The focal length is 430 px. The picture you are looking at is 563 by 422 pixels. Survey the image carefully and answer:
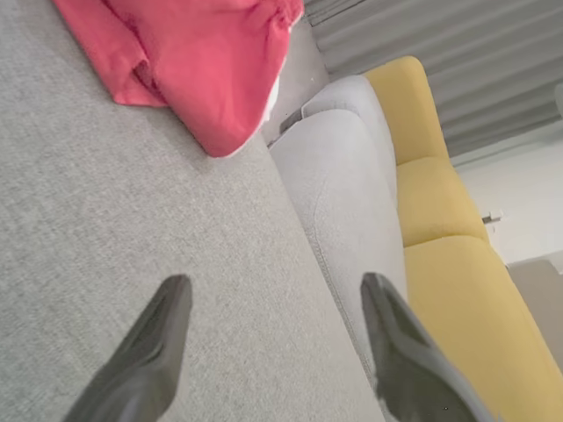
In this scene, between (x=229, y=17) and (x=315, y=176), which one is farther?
(x=315, y=176)

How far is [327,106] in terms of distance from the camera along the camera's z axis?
174.7 centimetres

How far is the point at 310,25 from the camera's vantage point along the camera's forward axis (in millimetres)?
3551

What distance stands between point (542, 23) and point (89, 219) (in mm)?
3923

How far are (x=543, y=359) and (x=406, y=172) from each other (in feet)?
5.78

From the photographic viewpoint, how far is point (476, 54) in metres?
3.41

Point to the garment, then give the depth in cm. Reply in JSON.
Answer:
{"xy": [185, 15], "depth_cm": 20.5}

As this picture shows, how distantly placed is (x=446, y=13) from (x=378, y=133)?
199.2 centimetres

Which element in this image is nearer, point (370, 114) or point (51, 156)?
point (51, 156)

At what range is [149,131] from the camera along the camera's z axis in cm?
22.6

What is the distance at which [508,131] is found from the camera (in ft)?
11.71

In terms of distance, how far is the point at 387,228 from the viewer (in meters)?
1.13

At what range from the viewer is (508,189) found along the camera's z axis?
266.9 centimetres

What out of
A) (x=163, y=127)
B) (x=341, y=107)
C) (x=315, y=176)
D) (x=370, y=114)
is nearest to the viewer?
(x=163, y=127)

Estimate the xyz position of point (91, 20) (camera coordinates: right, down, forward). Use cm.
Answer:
(-8.5, -8.5, 19.7)

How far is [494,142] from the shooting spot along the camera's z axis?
11.817 ft

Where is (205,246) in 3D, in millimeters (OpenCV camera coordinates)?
(-41, 20, 236)

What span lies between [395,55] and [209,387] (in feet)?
12.07
